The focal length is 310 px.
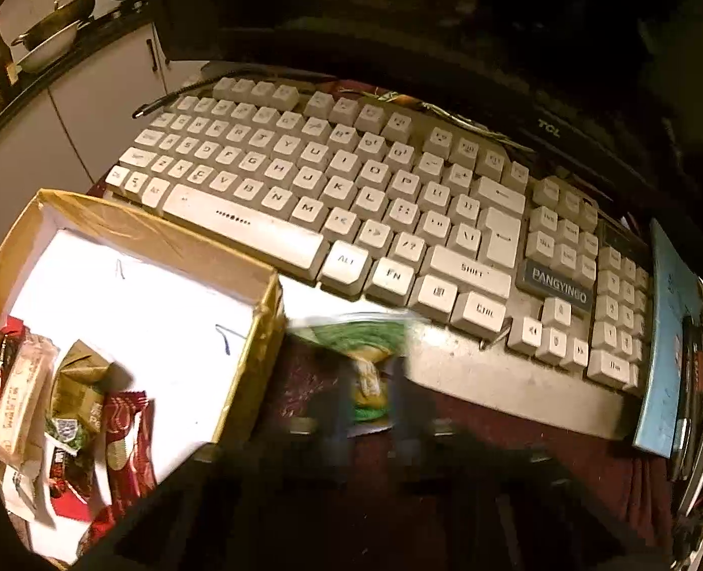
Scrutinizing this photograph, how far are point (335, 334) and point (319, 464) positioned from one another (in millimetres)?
83

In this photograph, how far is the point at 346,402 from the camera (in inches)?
3.75

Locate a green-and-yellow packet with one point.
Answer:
(367, 361)

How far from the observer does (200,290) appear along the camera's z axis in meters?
0.15

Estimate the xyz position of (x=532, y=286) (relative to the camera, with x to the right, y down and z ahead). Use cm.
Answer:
(9.8, 0.0, 14.8)

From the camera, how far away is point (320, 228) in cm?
15.8

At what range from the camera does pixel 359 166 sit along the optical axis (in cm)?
16.9

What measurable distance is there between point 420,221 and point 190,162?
0.480ft

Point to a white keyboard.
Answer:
[321,200]

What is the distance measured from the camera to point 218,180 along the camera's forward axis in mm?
161

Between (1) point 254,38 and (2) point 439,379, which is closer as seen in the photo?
(2) point 439,379

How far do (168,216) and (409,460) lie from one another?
6.83 inches

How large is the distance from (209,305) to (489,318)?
140mm

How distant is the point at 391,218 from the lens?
0.511ft

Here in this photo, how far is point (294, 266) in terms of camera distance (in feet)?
0.48

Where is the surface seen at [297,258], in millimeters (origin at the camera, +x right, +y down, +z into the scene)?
(-26, -13, 146)

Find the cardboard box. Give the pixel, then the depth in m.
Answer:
[251,361], 0.108 m

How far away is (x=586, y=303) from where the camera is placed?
0.15 meters

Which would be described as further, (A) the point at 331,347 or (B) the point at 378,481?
(A) the point at 331,347
